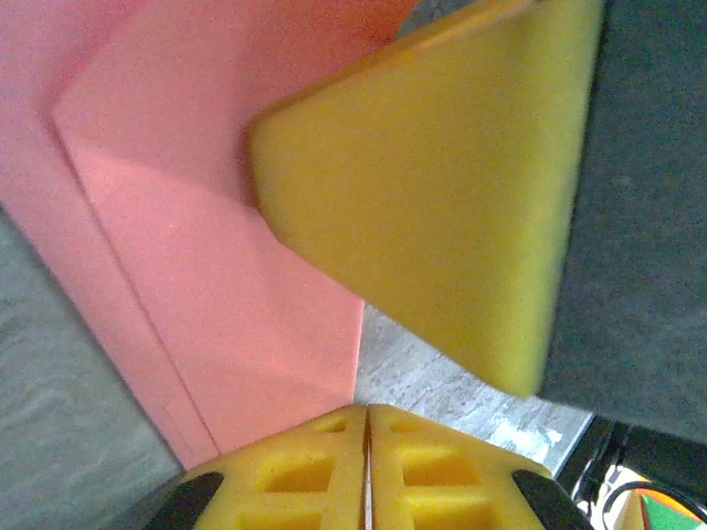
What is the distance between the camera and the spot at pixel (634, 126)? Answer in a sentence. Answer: The camera is 3.0 cm from the spot at pixel (634, 126).
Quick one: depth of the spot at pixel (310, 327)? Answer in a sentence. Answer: I'd say 7.7 cm.
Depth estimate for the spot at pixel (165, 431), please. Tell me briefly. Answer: Somewhere near 6.2 cm.
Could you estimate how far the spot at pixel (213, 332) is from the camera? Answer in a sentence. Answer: The camera is 6.3 cm from the spot at pixel (213, 332).
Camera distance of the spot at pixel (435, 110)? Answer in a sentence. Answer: I'd estimate 3.4 cm.
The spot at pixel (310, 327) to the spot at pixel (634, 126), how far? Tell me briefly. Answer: ~5.8 cm
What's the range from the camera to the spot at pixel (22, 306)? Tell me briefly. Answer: Around 4.6 cm.
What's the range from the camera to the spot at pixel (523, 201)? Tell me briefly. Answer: Somewhere near 3.2 cm.
